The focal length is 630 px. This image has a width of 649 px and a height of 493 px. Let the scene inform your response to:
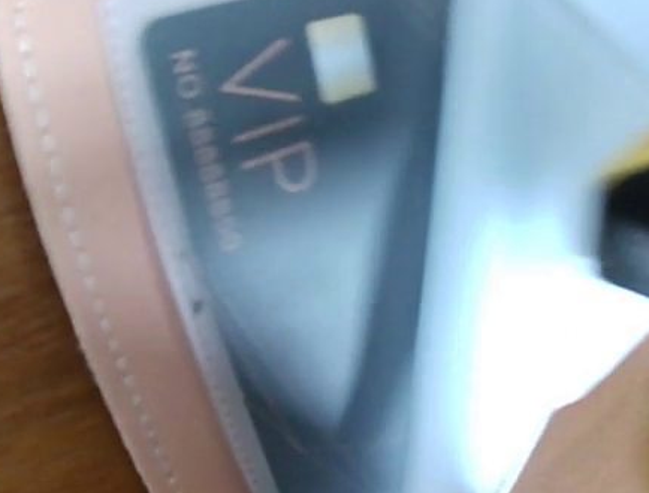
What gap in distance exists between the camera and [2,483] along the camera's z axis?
0.073 m

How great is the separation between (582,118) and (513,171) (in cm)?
2.5

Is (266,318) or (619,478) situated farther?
(619,478)

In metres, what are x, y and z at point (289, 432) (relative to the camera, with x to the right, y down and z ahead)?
(-0.006, 0.028, 0.092)

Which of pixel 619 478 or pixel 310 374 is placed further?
pixel 619 478

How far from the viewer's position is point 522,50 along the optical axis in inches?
4.16

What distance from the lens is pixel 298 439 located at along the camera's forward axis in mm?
93

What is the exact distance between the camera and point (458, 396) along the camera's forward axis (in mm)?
104

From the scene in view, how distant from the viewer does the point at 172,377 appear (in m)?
0.082

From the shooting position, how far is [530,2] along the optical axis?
105 millimetres

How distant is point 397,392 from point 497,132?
0.047 metres

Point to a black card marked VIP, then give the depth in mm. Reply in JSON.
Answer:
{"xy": [292, 232], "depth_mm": 87}

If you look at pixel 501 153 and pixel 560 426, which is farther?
pixel 560 426

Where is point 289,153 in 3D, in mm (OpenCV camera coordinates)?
(-5, -12, 84)

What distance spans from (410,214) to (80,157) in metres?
0.050

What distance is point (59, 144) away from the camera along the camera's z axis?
2.76 inches

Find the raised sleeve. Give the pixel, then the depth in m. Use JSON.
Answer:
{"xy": [516, 245], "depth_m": 0.110}

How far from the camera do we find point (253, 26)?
79 millimetres

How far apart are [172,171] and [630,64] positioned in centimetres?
10.6
